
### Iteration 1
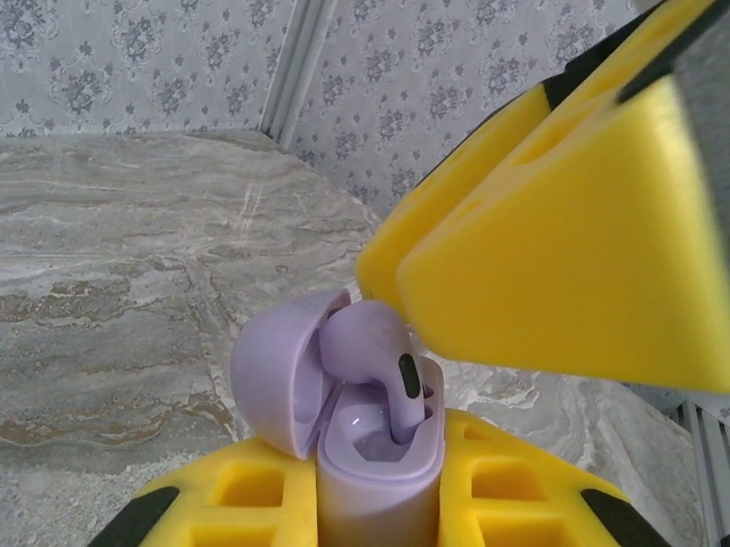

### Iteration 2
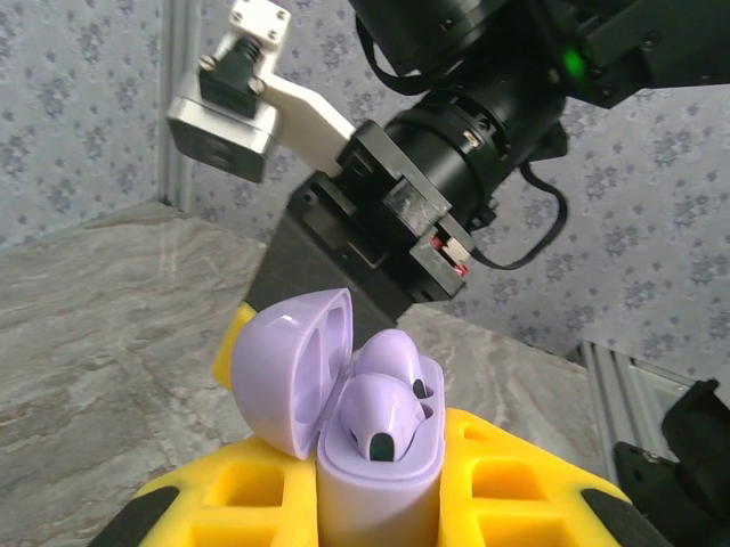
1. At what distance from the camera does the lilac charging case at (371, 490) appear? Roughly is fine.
6 centimeters
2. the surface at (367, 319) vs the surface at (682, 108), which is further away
the surface at (682, 108)
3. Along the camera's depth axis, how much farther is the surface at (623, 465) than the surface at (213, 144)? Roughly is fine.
27 centimeters
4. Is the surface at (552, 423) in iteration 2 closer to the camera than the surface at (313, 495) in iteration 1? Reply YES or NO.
NO
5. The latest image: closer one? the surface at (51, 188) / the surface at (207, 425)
the surface at (207, 425)
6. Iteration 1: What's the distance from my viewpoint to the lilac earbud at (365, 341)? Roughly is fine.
7 centimeters
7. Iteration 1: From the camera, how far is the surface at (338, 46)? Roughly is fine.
68 centimeters
